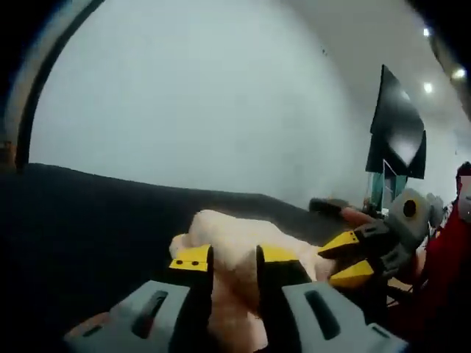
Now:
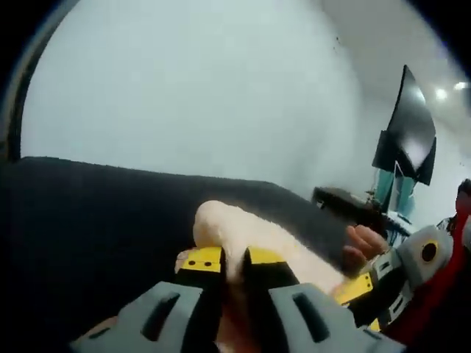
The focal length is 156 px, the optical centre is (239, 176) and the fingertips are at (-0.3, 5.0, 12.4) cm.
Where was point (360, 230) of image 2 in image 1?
[348, 212]
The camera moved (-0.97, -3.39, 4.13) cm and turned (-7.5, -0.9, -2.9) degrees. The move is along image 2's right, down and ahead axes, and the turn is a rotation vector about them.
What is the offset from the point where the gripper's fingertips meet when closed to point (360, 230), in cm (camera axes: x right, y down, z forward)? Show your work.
Same point in image 1: (348, 212)
Lens distortion: too large to triangulate
Depth by eye ≈ 14.8 cm
Right of the camera ≈ 15.6 cm
Down from the camera ≈ 7.1 cm
Offset = (right, down, depth) - fingertips = (15.6, 7.1, 14.8) - (-0.3, 5.0, 12.4) = (15.9, 2.1, 2.4) cm
If I closed now, would that point be between the fingertips? no
